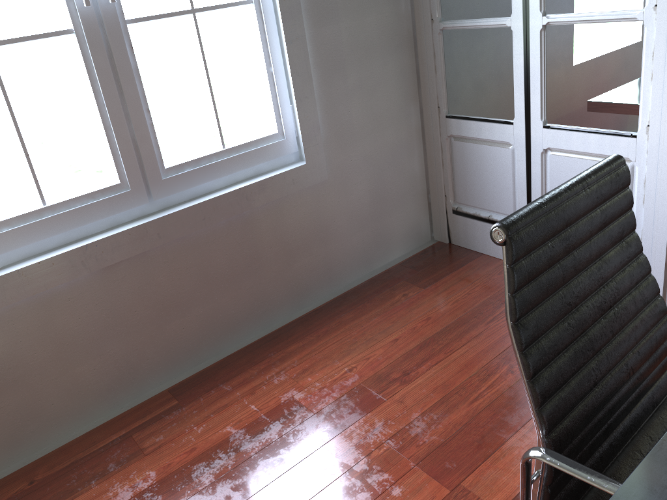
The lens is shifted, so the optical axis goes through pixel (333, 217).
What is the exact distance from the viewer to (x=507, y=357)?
7.34 feet

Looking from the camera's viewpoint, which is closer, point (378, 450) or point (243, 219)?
point (378, 450)

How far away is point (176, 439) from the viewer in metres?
2.08

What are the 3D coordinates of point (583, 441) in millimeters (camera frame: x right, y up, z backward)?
(462, -412, -1064)

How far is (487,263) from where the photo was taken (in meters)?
2.94

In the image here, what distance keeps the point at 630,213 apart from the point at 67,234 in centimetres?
185

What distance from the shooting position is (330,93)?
8.68 ft

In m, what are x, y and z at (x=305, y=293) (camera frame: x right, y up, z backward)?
(-0.13, -0.37, -2.81)

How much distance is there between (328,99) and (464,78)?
2.20 ft

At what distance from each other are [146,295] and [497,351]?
1410mm

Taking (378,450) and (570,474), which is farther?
(378,450)

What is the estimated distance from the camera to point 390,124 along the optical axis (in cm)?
292

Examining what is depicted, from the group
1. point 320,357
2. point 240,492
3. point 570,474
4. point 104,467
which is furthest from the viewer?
point 320,357

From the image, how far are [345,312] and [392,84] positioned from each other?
1.15 m

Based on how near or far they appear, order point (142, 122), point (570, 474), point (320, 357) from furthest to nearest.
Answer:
point (320, 357) > point (142, 122) > point (570, 474)

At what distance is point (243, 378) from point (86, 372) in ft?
1.96

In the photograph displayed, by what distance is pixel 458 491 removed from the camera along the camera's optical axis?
170 centimetres

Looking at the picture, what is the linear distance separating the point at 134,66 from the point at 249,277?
1.01m

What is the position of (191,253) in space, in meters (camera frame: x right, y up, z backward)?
(-0.58, -0.15, -2.37)

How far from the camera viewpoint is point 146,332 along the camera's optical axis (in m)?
2.32

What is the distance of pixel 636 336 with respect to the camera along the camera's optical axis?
3.86ft

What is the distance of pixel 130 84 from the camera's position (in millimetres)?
2142
